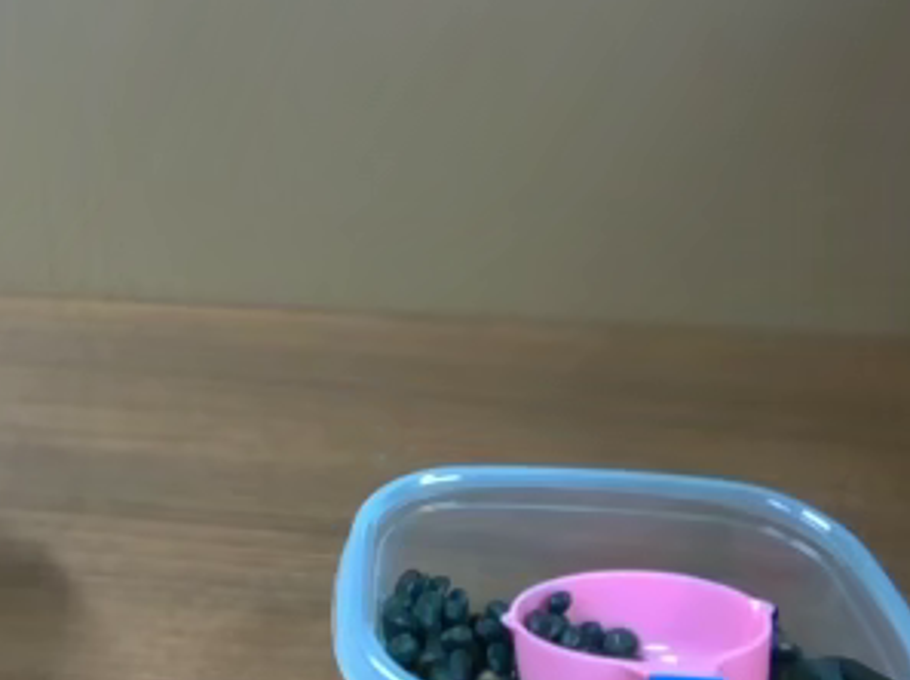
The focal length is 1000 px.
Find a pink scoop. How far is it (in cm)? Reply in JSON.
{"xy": [703, 626], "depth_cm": 31.1}
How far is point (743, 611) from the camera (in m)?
0.299
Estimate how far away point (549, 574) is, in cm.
34.0
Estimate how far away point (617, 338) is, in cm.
60.7
